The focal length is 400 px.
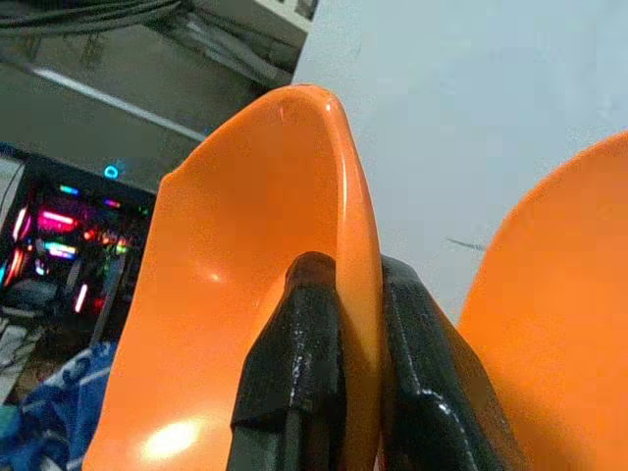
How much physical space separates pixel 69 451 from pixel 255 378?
76.0 centimetres

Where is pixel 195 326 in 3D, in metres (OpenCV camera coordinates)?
(-0.062, 0.046, 0.202)

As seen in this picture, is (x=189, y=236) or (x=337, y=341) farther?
(x=189, y=236)

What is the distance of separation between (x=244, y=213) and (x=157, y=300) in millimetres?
74

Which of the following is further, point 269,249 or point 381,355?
point 269,249

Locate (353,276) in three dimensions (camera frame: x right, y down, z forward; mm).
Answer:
(6, 7, 71)

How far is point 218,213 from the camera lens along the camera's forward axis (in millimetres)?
189

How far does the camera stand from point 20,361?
977 millimetres

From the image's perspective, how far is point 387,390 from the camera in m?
0.061

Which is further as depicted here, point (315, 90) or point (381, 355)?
point (315, 90)

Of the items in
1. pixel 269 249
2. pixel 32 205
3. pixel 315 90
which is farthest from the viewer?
pixel 32 205

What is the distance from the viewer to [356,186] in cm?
7.9

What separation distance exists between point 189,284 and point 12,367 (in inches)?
41.40

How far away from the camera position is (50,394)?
0.665 meters

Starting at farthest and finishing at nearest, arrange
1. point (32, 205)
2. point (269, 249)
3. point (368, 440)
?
point (32, 205), point (269, 249), point (368, 440)

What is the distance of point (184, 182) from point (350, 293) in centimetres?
14.2

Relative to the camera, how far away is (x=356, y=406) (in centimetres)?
6.3

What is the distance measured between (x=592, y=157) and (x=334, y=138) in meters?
0.100

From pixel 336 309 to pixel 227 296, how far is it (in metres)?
0.140

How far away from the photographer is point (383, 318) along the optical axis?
0.068 m

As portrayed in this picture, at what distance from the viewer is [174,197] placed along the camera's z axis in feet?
0.639

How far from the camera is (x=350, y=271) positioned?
0.233 feet

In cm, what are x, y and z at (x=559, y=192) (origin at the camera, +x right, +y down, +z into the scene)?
(8.6, -1.5, 14.0)
